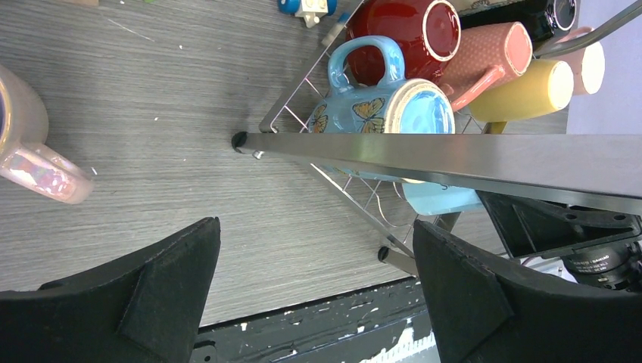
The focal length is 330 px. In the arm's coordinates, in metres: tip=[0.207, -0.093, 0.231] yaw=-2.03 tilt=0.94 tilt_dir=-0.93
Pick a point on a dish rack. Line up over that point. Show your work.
Dish rack: pixel (504, 169)
Spot straight below the gripper: (205, 187)
Gap right in the picture ~ 0.029 m
Gap up in the picture ~ 0.025 m
Picture right, in the arm's axes = (cos(yaw), sin(yaw)) = (cos(-2.03), sin(-2.03)) = (-0.443, -0.896)
Picture up, in the arm's axes = (-sin(yaw), cos(yaw)) = (0.896, -0.443)
Move = gap right * picture right + gap up * picture up = 0.029 * (-0.443, -0.896) + 0.025 * (0.896, -0.443) = (0.010, -0.037) m
Target = tip + move = (0.207, -0.093) + (0.010, -0.037) = (0.217, -0.130) m
Length of the move = sqrt(0.010**2 + (-0.037)**2) = 0.038 m
Already lined up (within 0.02 m)? 0.038 >= 0.02, so no
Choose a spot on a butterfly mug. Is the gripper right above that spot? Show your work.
Butterfly mug: pixel (402, 106)
Spot straight below the gripper: (205, 187)
Gap right in the picture ~ 0.105 m
Gap up in the picture ~ 0.068 m
Picture right, in the arm's axes = (cos(yaw), sin(yaw)) = (cos(-2.03), sin(-2.03)) = (-0.443, -0.896)
Picture up, in the arm's axes = (-sin(yaw), cos(yaw)) = (0.896, -0.443)
Move = gap right * picture right + gap up * picture up = 0.105 * (-0.443, -0.896) + 0.068 * (0.896, -0.443) = (0.014, -0.124) m
Target = tip + move = (0.207, -0.093) + (0.014, -0.124) = (0.221, -0.217) m
Length of the move = sqrt(0.014**2 + (-0.124)**2) = 0.125 m
Lined up (within 0.02 m)? 0.125 >= 0.02, so no
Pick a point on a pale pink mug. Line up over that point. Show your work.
Pale pink mug: pixel (491, 60)
Spot straight below the gripper: (205, 187)
Gap right in the picture ~ 0.257 m
Gap up in the picture ~ 0.132 m
Picture right, in the arm's axes = (cos(yaw), sin(yaw)) = (cos(-2.03), sin(-2.03)) = (-0.443, -0.896)
Picture up, in the arm's axes = (-sin(yaw), cos(yaw)) = (0.896, -0.443)
Move = gap right * picture right + gap up * picture up = 0.257 * (-0.443, -0.896) + 0.132 * (0.896, -0.443) = (0.004, -0.289) m
Target = tip + move = (0.207, -0.093) + (0.004, -0.289) = (0.211, -0.382) m
Length of the move = sqrt(0.004**2 + (-0.289)**2) = 0.289 m
Already lined up (within 0.02 m)? 0.289 >= 0.02, so no
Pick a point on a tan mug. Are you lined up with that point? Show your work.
Tan mug: pixel (34, 166)
Spot straight below the gripper: (205, 187)
Gap right in the picture ~ -0.118 m
Gap up in the picture ~ 0.024 m
Picture right, in the arm's axes = (cos(yaw), sin(yaw)) = (cos(-2.03), sin(-2.03)) = (-0.443, -0.896)
Picture up, in the arm's axes = (-sin(yaw), cos(yaw)) = (0.896, -0.443)
Move = gap right * picture right + gap up * picture up = -0.118 * (-0.443, -0.896) + 0.024 * (0.896, -0.443) = (0.074, 0.095) m
Target = tip + move = (0.207, -0.093) + (0.074, 0.095) = (0.281, 0.002) m
Length of the move = sqrt(0.074**2 + 0.095**2) = 0.120 m
Lined up (within 0.02 m)? 0.120 >= 0.02, so no
